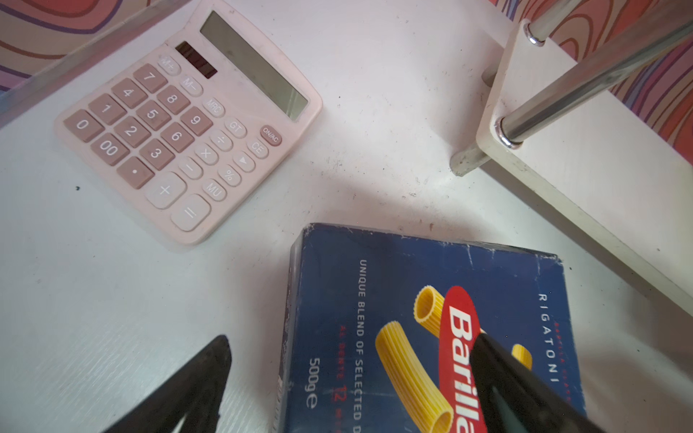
the pink calculator located at <188, 120> vs the spot at pixel <604, 40> farther: The spot at pixel <604, 40>
measured depth of the spot at pixel <200, 108>: 18.0cm
more distant: the spot at pixel <157, 254> or the spot at pixel <427, 380>: The spot at pixel <157, 254>
